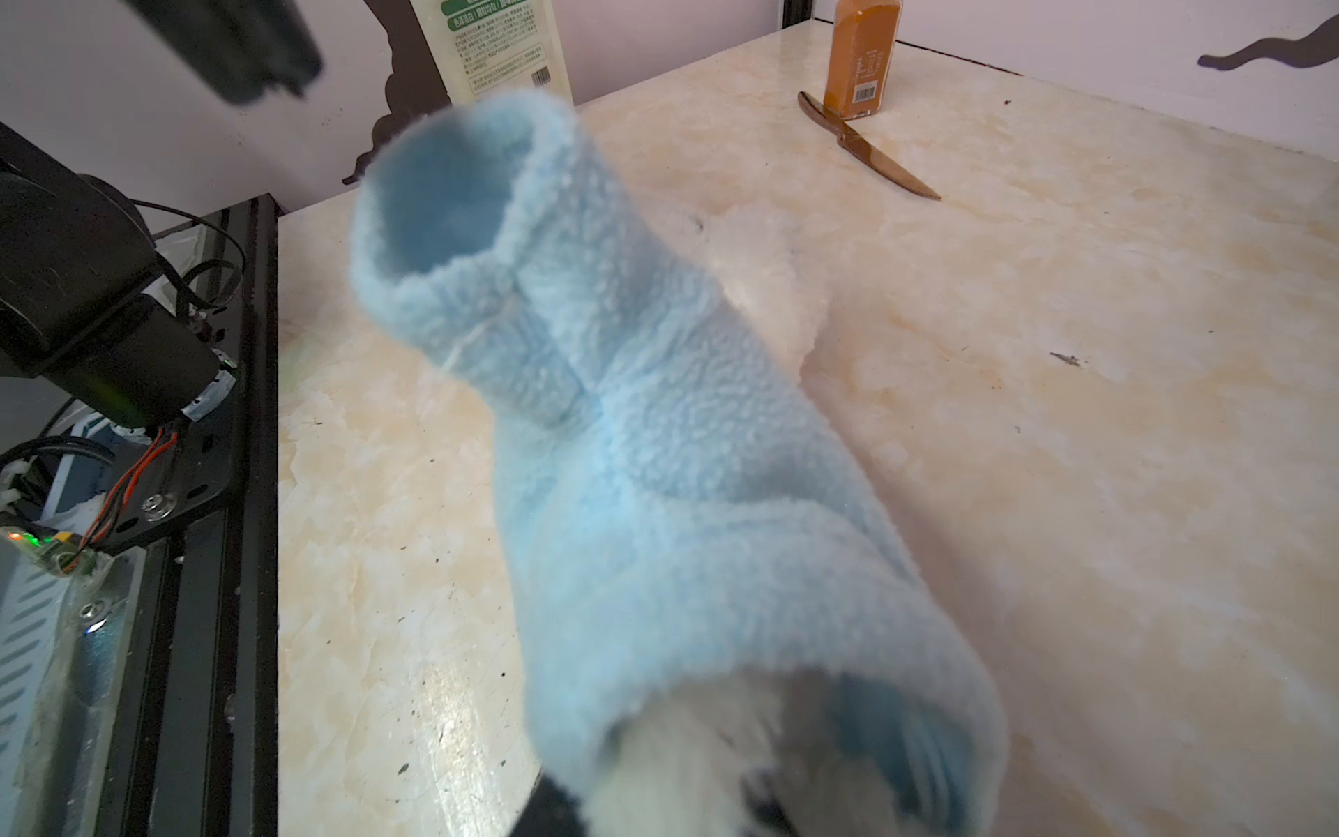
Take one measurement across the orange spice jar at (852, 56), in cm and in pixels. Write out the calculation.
Actual size: about 5.1 cm
Edge pixels: (831, 54), (889, 61)
Size in pixels = sqrt((889 - 831)^2 + (61 - 54)^2) = 58 px
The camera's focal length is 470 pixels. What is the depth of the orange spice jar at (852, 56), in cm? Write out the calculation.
Distance from the camera = focal length * actual size / size in pixels = 470 * 5.1 / 58 = 41.3 cm
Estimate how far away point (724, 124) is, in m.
0.481
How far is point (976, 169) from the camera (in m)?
0.376
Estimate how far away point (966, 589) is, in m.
0.193
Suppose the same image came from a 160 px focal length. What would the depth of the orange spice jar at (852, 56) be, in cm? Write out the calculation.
Distance from the camera = focal length * actual size / size in pixels = 160 * 5.1 / 58 = 14.1 cm
